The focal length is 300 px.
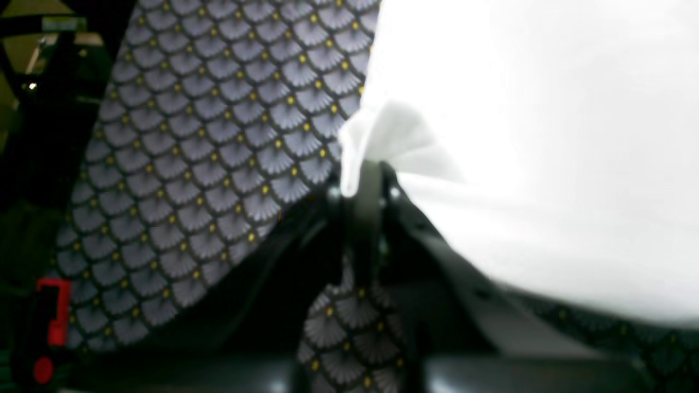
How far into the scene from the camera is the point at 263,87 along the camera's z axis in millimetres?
257

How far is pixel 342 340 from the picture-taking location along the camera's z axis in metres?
0.213

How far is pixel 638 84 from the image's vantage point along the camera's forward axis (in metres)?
0.208

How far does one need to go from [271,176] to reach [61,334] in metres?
0.216

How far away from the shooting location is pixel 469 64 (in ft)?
0.746

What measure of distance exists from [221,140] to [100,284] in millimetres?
156

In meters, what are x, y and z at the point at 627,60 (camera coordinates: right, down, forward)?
(0.200, -0.103, 0.215)

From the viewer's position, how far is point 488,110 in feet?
0.716

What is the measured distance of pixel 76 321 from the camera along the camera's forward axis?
24.2 centimetres

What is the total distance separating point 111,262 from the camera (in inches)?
9.74

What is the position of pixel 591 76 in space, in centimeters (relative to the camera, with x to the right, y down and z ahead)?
(17.2, -9.0, 21.3)

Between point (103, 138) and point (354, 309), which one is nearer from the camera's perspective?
point (354, 309)

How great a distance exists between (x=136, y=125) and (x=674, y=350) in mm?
435

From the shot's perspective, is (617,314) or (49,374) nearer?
(617,314)

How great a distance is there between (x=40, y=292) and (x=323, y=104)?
27.9cm

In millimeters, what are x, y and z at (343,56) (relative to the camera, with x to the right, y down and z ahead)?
(-10, -122, 251)

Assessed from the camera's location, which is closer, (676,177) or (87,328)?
(676,177)

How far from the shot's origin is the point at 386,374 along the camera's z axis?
20.5 centimetres

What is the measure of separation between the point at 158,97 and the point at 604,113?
0.364 metres

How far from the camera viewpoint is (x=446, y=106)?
0.723ft

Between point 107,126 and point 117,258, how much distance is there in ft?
0.405
